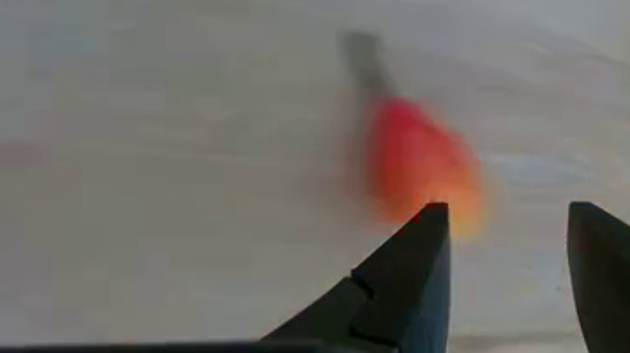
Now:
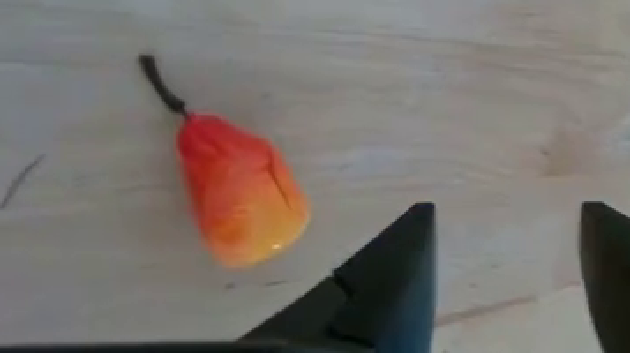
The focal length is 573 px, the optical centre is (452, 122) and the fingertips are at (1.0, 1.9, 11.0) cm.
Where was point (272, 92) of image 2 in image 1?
[462, 87]
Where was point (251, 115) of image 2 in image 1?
[441, 106]
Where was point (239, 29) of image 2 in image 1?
[449, 22]
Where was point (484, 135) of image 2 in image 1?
out of view
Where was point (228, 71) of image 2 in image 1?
[432, 61]
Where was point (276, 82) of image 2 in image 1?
[469, 78]
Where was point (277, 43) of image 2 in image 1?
[479, 41]
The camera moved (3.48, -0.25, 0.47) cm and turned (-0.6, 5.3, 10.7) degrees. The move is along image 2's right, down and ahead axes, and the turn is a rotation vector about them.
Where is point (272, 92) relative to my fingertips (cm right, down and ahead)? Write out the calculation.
In image 1: (462, 87)
Lens distortion: small
Without the rotation = (462, 87) rotated by (0.6, -5.3, -10.7) degrees = (402, 85)
Disparity in x = 402 - 272 = 130 px
Pixels from centre = 402 - 452 = -50 px
Depth = (focal length · move right - pixels from centre · move ahead) / disparity = (573 · 3.48 - (-50) · 0.47) / 130 = (1994.04 - (-23.5)) / 130 = 2017.54 / 130 = 15.5 cm
Right of the camera = (x - centre x) · depth / focal length = (272 - 452) · 15.5 / 573 = -4.9 cm
Down from the camera = (y - centre y) · depth / focal length = (92 - 122) · 15.5 / 573 = -0.8 cm
Offset = (right, down, depth) - fingertips = (-4.9, -0.8, 15.5) - (1.0, 1.9, 11.0) = (-5.9, -2.7, 4.5) cm
Between the fingers? no
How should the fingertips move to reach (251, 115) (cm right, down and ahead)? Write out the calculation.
In image 1: (441, 106)
Lens distortion: small
Without the rotation = (441, 106) rotated by (0.6, -5.3, -10.7) degrees = (385, 107)
Disparity in x = 385 - 251 = 134 px
Pixels from centre = 385 - 452 = -67 px
Depth = (focal length · move right - pixels from centre · move ahead) / disparity = (573 · 3.48 - (-67) · 0.47) / 134 = (1994.04 - (-31.49)) / 134 = 2025.53 / 134 = 15.1 cm
Right of the camera = (x - centre x) · depth / focal length = (251 - 452) · 15.1 / 573 = -5.3 cm
Down from the camera = (y - centre y) · depth / focal length = (115 - 122) · 15.1 / 573 = -0.2 cm
Offset = (right, down, depth) - fingertips = (-5.3, -0.2, 15.1) - (1.0, 1.9, 11.0) = (-6.3, -2.1, 4.1) cm
Between the fingers? no
